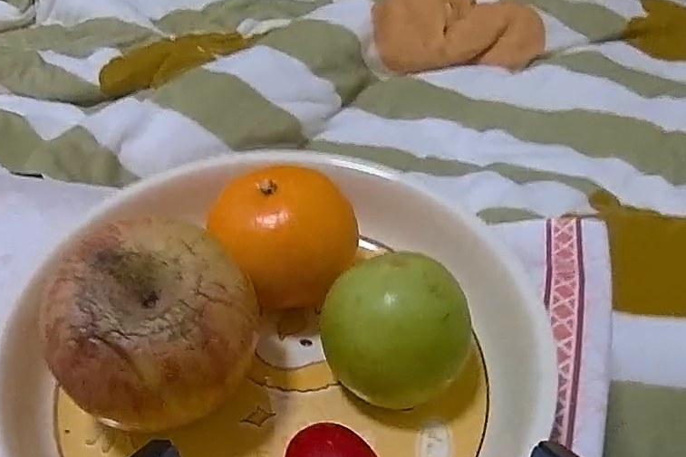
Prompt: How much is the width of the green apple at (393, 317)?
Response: 5.1 cm

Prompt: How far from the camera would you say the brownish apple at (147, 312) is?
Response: 19.5 cm

